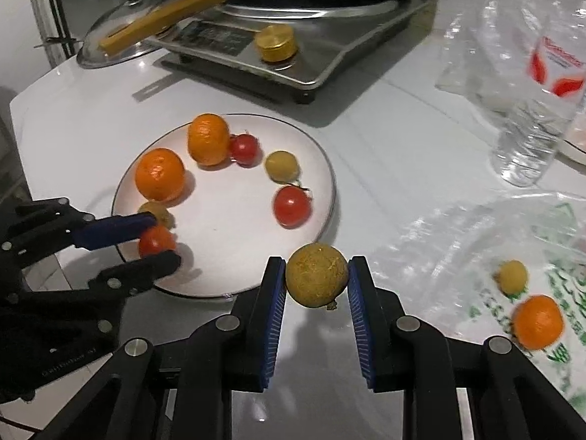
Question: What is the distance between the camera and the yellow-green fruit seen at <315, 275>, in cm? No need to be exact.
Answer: 11 centimeters.

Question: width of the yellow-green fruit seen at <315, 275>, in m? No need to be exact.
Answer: 0.02 meters.

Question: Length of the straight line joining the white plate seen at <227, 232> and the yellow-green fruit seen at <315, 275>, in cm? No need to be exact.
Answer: 13 centimeters.

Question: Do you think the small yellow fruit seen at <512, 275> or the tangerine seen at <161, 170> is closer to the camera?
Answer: The small yellow fruit.

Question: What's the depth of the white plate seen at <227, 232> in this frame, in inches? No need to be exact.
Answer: 9 inches.

